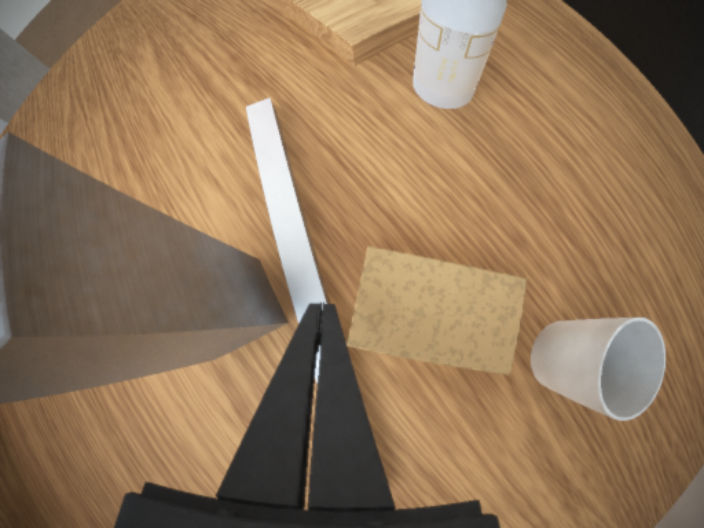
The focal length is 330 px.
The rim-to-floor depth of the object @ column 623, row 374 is 0.073 meters.
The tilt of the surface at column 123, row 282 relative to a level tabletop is 90°.
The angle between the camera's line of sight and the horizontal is 80°.
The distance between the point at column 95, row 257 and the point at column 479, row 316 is 0.160 meters.
